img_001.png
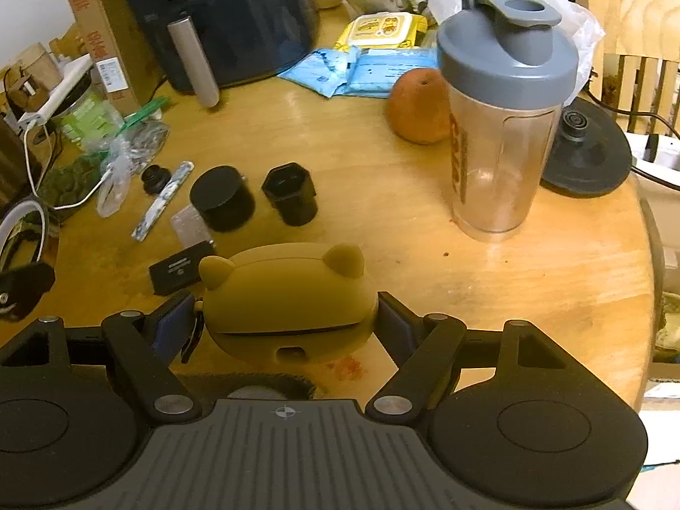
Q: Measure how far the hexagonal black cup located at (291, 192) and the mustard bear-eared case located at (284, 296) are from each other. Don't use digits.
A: Twenty-four centimetres.
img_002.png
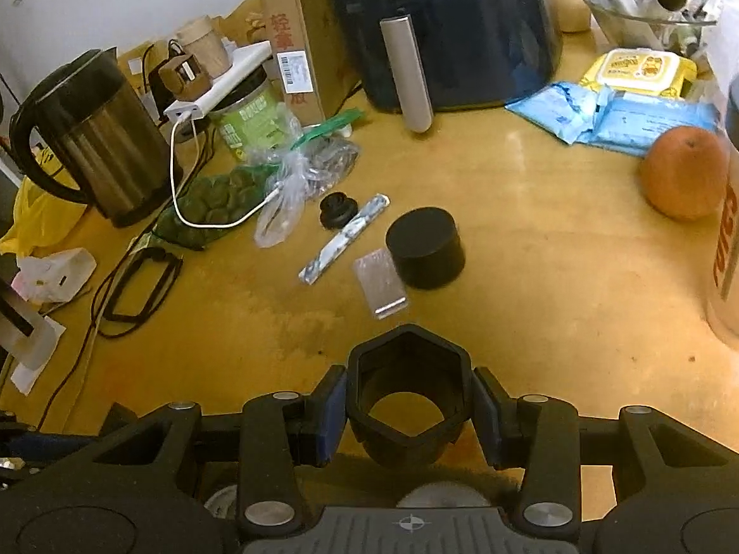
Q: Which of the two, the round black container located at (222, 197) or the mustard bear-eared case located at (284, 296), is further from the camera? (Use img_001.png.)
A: The round black container.
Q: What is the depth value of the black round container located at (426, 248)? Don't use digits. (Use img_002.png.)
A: Thirty-six centimetres.
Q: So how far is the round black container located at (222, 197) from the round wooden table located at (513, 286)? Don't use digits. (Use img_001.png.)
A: Twenty-seven centimetres.
